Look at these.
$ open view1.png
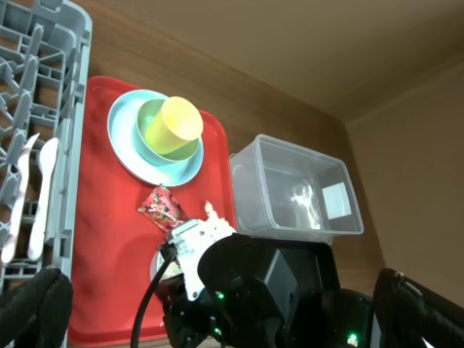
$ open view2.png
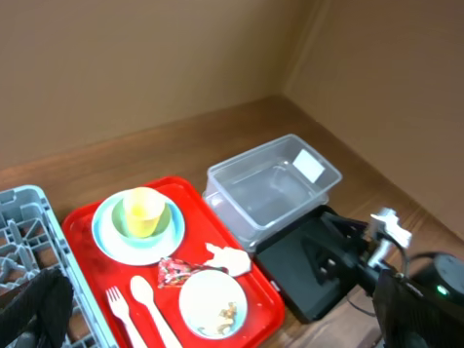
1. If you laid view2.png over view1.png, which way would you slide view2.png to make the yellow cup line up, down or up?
Up
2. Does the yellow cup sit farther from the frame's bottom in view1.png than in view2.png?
Yes
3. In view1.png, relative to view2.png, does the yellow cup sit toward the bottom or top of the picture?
Top
